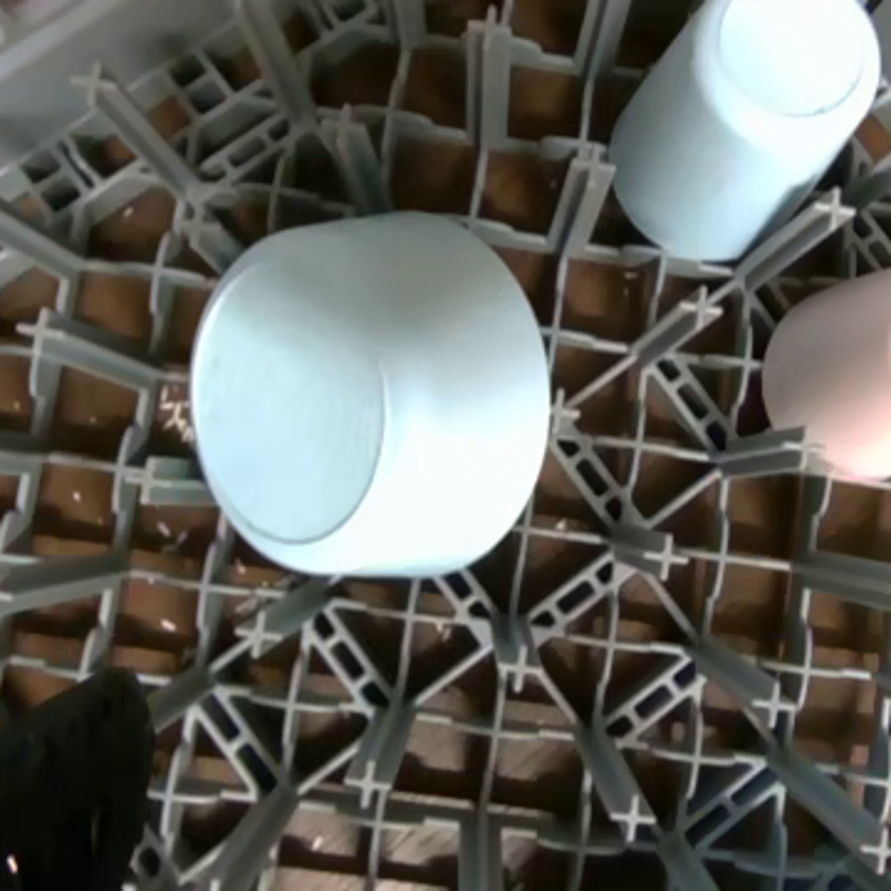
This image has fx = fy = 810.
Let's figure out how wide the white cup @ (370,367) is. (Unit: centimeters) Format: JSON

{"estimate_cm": 10.9}

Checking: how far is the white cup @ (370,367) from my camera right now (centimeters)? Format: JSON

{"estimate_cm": 20.7}

